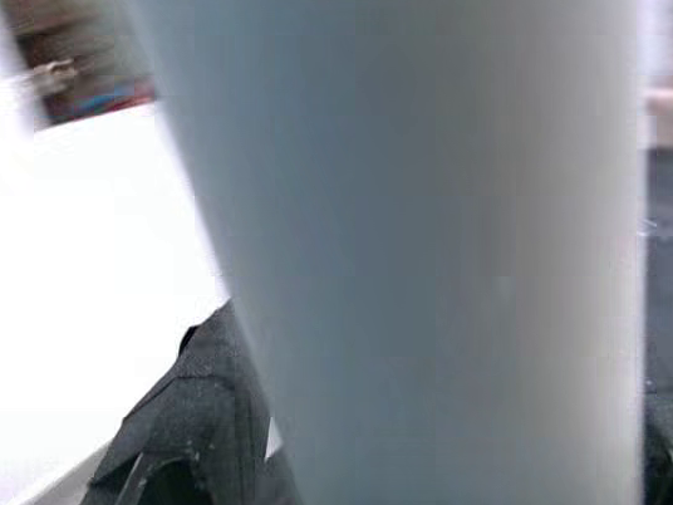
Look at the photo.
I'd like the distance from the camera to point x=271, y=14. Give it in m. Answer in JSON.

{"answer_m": 0.046}

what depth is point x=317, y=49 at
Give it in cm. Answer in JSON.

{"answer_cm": 4.7}

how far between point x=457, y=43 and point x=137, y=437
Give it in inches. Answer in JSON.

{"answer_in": 2.3}

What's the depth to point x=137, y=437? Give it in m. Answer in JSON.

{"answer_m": 0.064}

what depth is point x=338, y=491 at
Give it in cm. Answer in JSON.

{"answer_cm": 6.3}

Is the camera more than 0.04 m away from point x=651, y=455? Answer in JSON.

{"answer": true}

